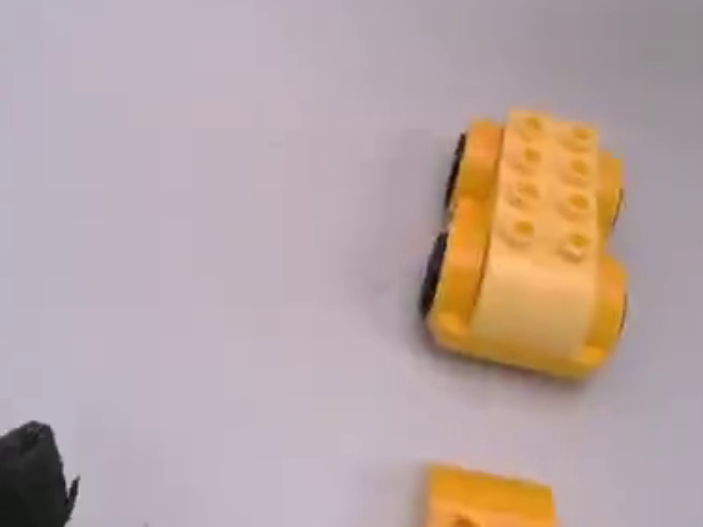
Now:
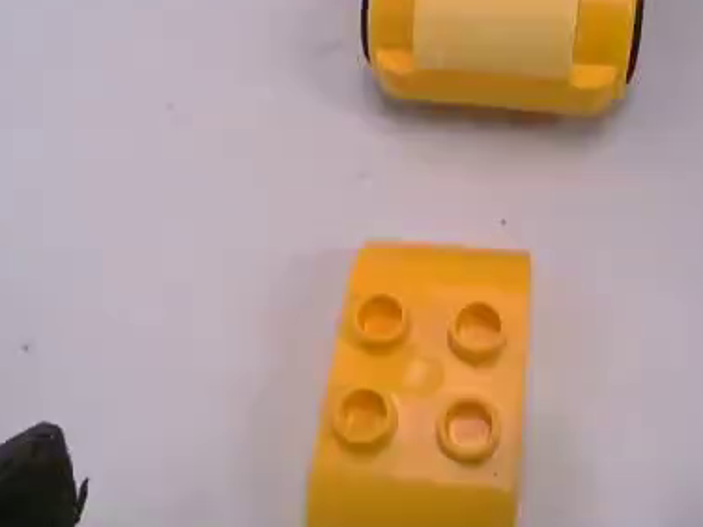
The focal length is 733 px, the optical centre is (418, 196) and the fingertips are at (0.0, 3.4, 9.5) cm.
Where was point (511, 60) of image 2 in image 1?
[540, 340]
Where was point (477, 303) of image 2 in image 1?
out of view
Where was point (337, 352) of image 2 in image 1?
out of view
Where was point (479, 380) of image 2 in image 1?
out of view
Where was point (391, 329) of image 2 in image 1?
out of view
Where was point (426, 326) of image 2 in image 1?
out of view
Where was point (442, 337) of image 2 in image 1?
out of view
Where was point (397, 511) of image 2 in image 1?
out of view
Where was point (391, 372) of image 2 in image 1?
out of view
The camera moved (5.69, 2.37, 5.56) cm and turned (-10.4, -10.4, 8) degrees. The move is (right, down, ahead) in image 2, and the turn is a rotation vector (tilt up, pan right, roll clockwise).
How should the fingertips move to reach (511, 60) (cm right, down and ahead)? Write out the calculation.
Match in image 1: (540, 340)
Lens distortion: small
Without the rotation = (540, 340) rotated by (10.4, 10.4, -8) degrees = (690, 181)
Parallax in x = 690 - 511 = 179 px
Pixels from centre = 690 - 418 = 272 px
Depth = (focal length * move right - pixels from centre * move ahead) / parallax = (733 * 5.69 - 272 * 5.56) / 179 = (4170.77 - 1512.32) / 179 = 2658.45 / 179 = 14.9 cm
Right of the camera = (x - centre x) * depth / focal length = (511 - 418) * 14.9 / 733 = 1.9 cm
Down from the camera = (y - centre y) * depth / focal length = (60 - 196) * 14.9 / 733 = -2.8 cm
Offset = (right, down, depth) - fingertips = (1.9, -2.8, 14.9) - (0.0, 3.4, 9.5) = (1.9, -6.2, 5.4) cm
Between the fingers? no
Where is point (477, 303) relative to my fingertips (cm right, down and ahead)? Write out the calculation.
Match in image 1: out of view, so can't triangulate
Estimated depth ~ 12.2 cm
Right of the camera = (x - centre x) * depth / focal length = (477 - 418) * 12.2 / 733 = 1.0 cm
Down from the camera = (y - centre y) * depth / focal length = (303 - 196) * 12.2 / 733 = 1.8 cm
Offset = (right, down, depth) - fingertips = (1.0, 1.8, 12.2) - (0.0, 3.4, 9.5) = (1.0, -1.6, 2.7) cm
Between the fingers? no
